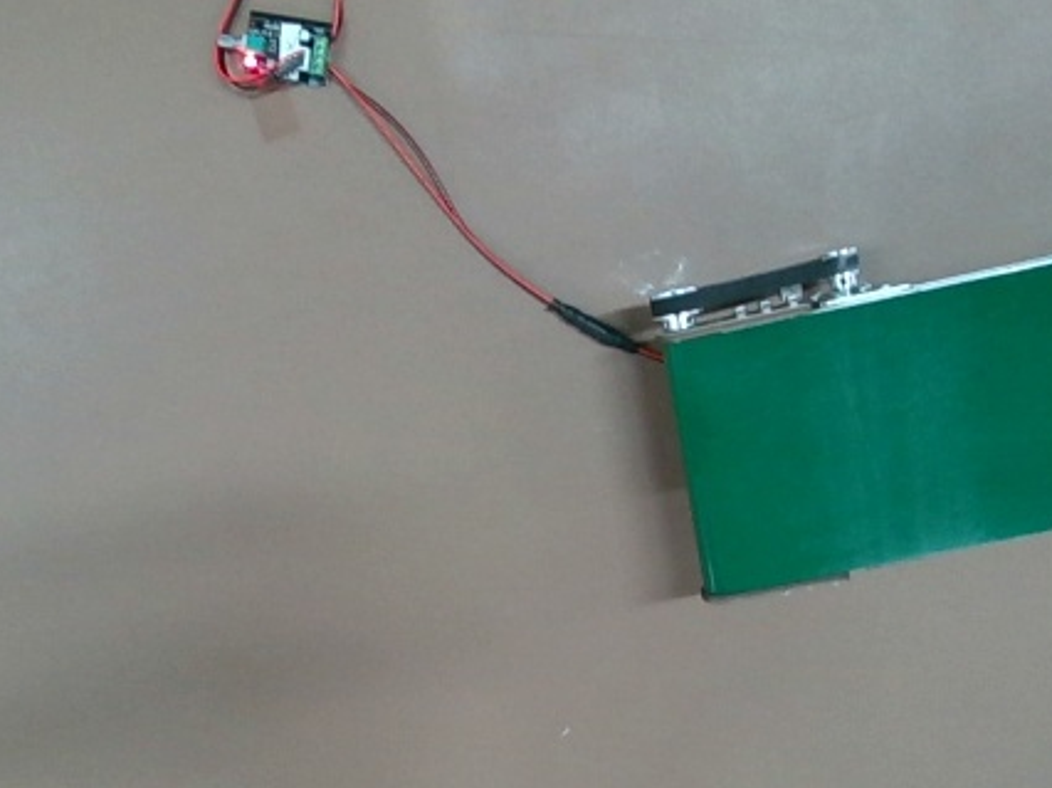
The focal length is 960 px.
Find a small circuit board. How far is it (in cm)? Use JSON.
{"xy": [285, 45], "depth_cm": 55.1}
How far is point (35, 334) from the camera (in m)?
0.606
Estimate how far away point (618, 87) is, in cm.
55.7
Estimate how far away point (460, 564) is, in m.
0.625
